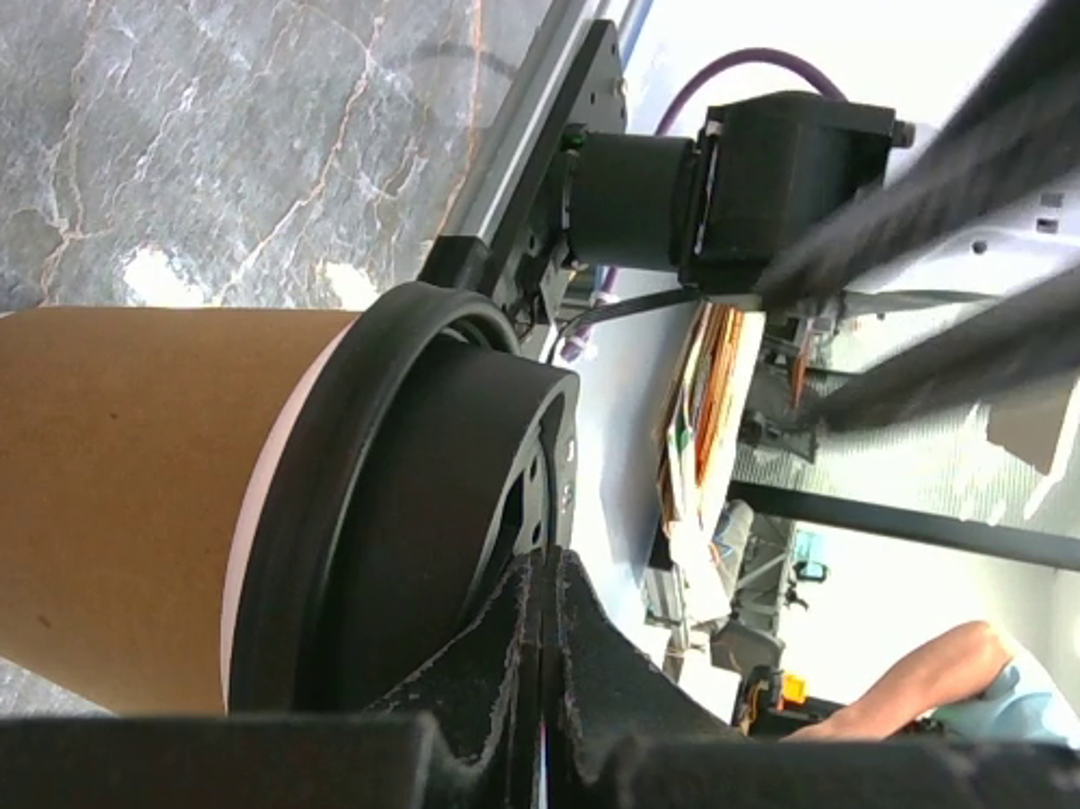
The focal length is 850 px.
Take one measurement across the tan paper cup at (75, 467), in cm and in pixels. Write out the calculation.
True span ≈ 5.7 cm
Opposite edges: (13, 659), (128, 310)
Span in the image = √((128 − 13)² + (659 − 310)²) = 367 px
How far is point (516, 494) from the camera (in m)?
0.115
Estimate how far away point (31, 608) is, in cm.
11.9
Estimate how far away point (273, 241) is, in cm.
23.1
